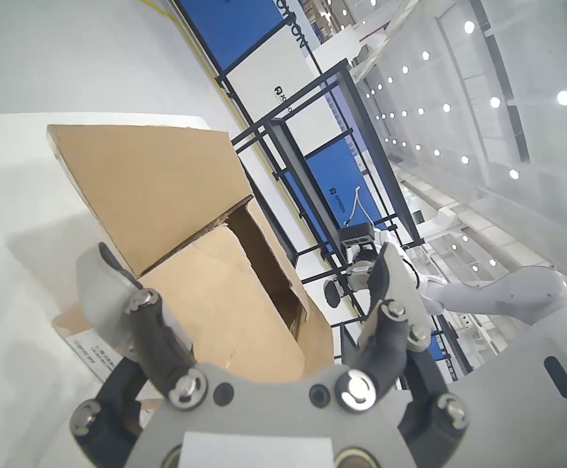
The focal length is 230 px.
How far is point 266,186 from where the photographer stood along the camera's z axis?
2913mm

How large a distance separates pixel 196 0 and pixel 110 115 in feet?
10.695

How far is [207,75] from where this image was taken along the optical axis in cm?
255.8

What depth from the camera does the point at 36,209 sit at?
0.803 feet

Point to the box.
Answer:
(197, 246)

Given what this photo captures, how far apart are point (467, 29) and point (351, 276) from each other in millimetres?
5997

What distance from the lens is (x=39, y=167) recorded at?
0.858ft

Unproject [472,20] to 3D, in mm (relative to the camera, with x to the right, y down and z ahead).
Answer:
(3326, -3742, 3633)

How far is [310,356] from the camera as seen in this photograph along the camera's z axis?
36.3 centimetres

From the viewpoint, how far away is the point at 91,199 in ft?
0.485

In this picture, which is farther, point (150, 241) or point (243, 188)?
point (243, 188)

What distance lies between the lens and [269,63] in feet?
8.544

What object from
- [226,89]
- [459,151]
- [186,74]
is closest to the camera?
[186,74]

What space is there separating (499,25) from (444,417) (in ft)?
19.055

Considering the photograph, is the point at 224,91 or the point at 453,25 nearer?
the point at 224,91

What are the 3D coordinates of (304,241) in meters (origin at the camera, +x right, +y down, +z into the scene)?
(0.302, 0.104, 3.298)

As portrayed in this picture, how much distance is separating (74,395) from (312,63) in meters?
3.233

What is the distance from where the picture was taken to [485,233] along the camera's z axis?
551.8 centimetres
